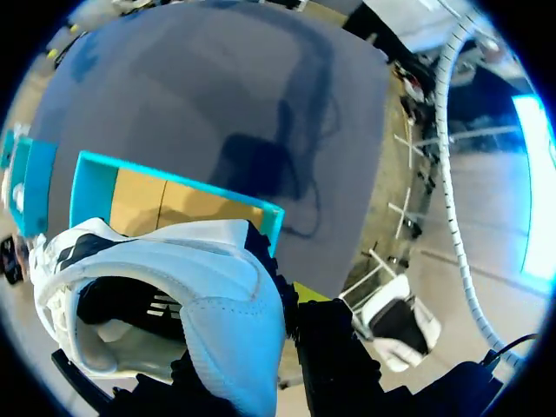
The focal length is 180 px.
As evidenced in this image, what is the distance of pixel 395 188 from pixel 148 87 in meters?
1.68

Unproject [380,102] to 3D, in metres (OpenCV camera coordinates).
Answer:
(0.298, -0.316, 0.392)

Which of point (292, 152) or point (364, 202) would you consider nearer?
point (292, 152)

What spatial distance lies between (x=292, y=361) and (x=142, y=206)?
5.947 ft

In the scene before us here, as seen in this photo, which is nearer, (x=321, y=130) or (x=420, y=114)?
(x=321, y=130)

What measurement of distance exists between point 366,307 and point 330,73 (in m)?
1.13

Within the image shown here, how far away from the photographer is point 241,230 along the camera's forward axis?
4.48 inches

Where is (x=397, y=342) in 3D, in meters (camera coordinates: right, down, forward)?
(0.668, 0.719, 0.655)

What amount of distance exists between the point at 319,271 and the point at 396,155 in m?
1.44

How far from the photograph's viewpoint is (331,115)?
371mm

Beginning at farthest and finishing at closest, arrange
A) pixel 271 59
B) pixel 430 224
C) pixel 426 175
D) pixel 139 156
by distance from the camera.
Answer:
pixel 426 175, pixel 430 224, pixel 271 59, pixel 139 156

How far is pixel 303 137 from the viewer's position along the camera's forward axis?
0.36m

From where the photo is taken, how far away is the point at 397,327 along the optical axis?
75.0 centimetres

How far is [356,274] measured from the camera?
4.307 ft

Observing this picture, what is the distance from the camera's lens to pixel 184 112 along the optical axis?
31.7cm

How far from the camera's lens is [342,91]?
0.37 metres

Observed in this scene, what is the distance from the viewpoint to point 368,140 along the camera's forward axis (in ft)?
1.29

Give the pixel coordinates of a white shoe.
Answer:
[164,270]
